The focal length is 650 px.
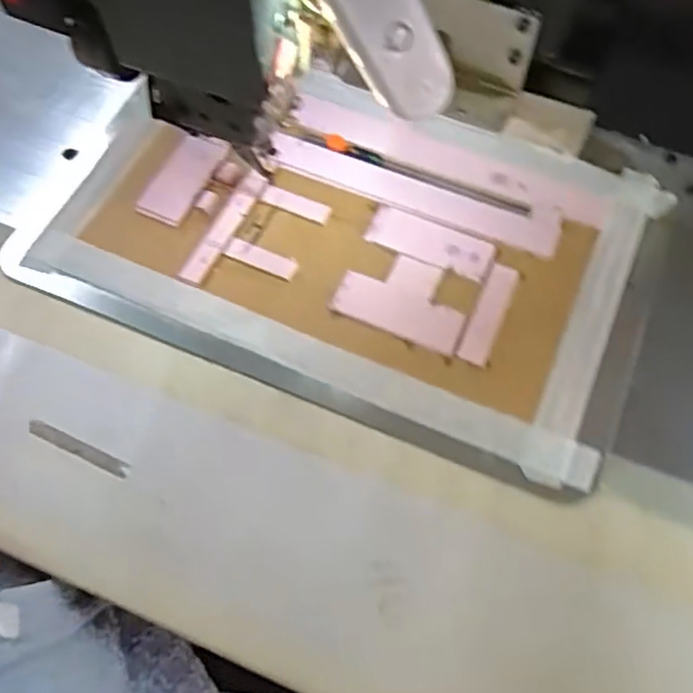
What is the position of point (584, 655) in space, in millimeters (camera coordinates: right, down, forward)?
(119, 154, 316)

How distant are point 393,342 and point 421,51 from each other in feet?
0.561

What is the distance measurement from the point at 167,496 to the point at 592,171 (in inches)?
13.61

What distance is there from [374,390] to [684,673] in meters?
0.212

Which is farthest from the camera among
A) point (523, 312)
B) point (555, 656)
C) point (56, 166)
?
point (56, 166)

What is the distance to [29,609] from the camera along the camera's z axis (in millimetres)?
294

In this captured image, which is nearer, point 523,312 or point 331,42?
point 331,42

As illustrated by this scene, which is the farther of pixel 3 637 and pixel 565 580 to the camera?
pixel 565 580

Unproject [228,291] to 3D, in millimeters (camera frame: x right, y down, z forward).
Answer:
(-72, -33, 404)

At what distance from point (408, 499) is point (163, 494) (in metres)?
0.130

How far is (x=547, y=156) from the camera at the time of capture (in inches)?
17.76

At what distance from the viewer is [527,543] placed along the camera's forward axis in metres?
0.338

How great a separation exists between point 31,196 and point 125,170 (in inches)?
2.45

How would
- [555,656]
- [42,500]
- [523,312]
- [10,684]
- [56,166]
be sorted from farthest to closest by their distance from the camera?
[56,166], [523,312], [42,500], [555,656], [10,684]

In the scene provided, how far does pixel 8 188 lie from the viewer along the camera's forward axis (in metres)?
0.444

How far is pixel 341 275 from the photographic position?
0.408 m

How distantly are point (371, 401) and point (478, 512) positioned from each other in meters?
0.085

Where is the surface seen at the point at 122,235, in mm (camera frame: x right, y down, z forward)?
(-141, -70, 422)

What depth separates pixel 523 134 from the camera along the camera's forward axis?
462mm

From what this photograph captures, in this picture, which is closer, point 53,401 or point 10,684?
point 10,684

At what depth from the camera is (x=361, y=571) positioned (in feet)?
1.081

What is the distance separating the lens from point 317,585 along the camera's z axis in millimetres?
327

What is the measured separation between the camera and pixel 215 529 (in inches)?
13.37
